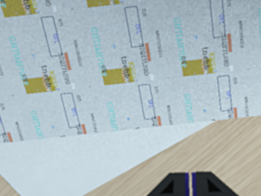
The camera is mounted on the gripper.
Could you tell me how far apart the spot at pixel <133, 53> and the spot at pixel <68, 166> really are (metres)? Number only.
0.121

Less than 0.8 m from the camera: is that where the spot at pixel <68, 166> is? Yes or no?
Yes.

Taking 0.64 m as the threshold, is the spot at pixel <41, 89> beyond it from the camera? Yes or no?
No.

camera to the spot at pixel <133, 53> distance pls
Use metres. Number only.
0.301

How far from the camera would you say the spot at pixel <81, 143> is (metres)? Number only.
0.343

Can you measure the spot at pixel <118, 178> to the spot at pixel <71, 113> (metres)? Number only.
0.073

